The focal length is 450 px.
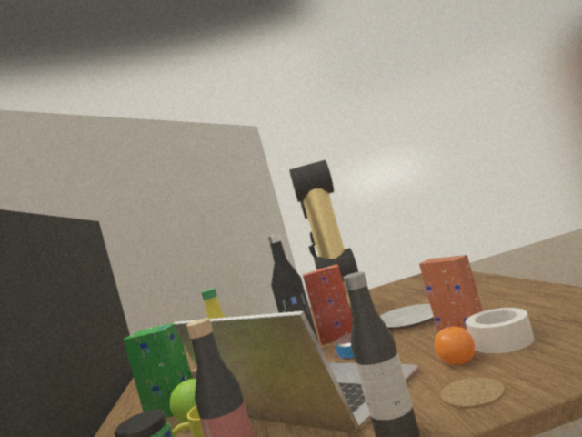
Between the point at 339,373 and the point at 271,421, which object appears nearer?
the point at 271,421

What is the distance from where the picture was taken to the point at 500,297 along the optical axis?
1130 mm

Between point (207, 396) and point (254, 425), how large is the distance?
26.3 cm

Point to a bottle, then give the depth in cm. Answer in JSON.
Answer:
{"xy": [378, 365], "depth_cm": 59.2}

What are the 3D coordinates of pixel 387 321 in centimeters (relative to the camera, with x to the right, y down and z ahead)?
(24.9, 26.6, 116.1)

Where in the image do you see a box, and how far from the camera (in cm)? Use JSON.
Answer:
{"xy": [450, 290], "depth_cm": 92.3}

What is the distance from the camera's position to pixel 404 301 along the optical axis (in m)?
1.348

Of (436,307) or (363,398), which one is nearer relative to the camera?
(363,398)

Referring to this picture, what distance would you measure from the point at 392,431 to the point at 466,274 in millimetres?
417

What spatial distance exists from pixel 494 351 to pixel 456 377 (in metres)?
0.106

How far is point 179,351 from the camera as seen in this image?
96.4 cm

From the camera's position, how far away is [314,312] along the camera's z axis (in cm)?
114.2

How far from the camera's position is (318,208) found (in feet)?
4.338

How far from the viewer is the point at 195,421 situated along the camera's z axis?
67.3 centimetres

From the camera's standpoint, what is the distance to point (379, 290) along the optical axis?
1.595 m

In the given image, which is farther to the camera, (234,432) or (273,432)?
(273,432)

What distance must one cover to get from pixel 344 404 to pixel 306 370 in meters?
0.070

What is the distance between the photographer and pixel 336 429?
682 millimetres

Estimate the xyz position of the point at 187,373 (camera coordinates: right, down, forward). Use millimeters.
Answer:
(-222, 334, 972)
